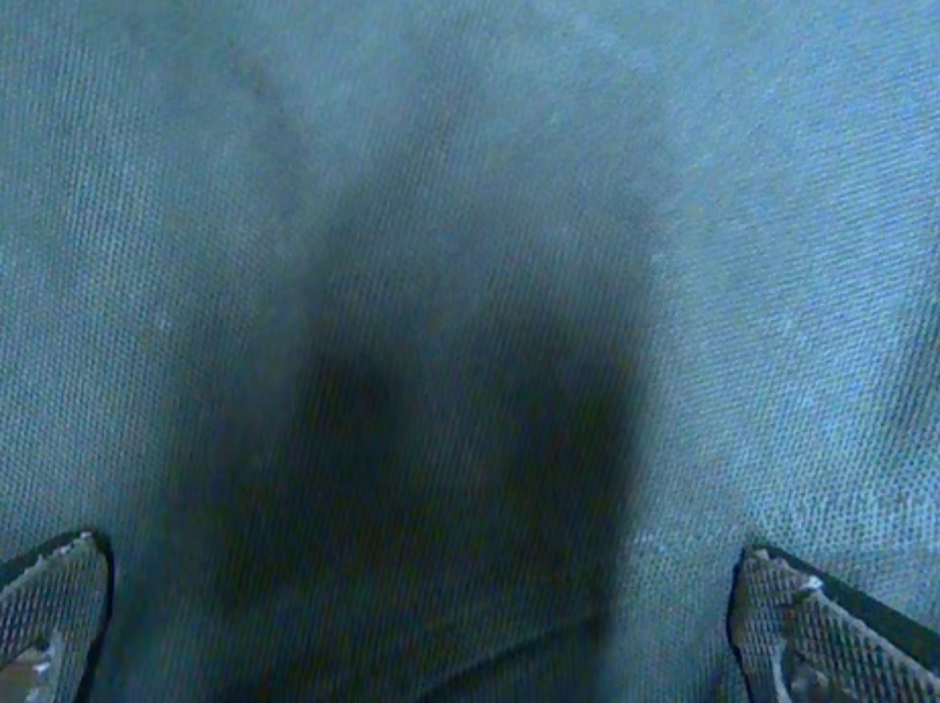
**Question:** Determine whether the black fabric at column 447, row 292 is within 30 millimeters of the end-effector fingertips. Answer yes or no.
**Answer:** no

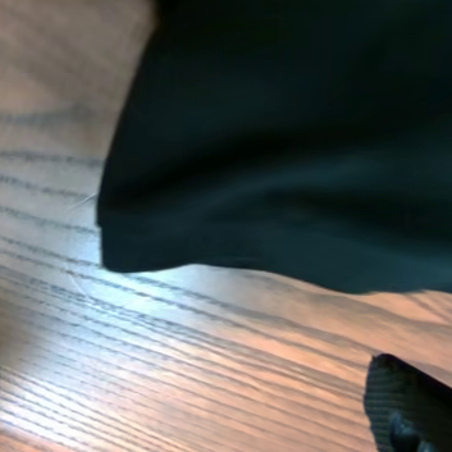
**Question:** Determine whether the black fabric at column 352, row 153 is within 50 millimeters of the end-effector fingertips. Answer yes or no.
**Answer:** no

